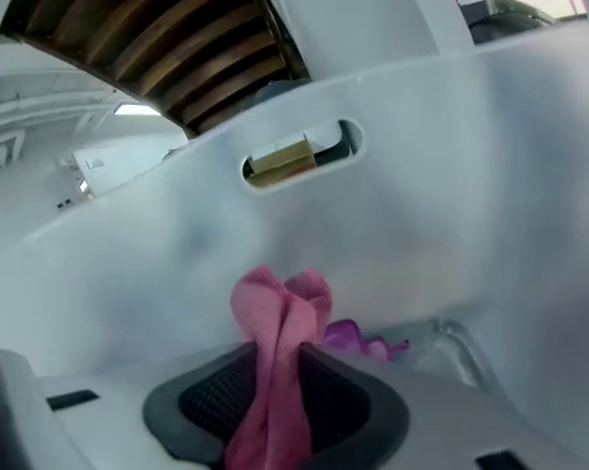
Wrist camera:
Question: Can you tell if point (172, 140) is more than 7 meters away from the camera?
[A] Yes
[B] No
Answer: [B] No

